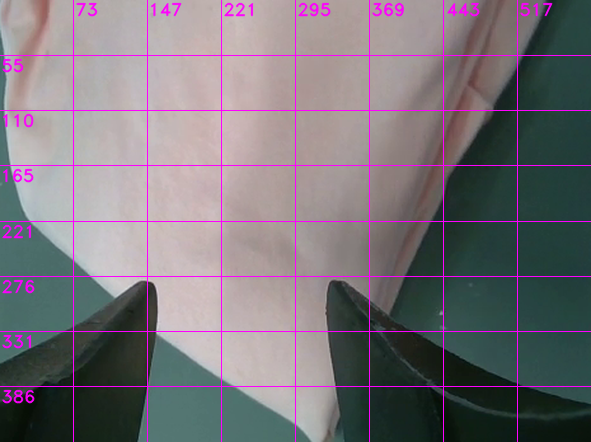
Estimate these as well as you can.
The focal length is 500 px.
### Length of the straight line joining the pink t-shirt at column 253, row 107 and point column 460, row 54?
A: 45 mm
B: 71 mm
B

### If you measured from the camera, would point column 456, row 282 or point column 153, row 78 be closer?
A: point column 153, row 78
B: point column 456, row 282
B

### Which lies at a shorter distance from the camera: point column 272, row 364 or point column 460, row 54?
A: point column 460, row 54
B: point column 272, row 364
A

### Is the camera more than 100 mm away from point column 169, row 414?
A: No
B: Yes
B

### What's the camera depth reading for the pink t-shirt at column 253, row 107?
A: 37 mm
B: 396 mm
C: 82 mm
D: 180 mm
D

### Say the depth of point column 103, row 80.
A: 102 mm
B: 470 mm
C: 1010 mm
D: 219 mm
D

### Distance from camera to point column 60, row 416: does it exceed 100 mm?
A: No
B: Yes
A

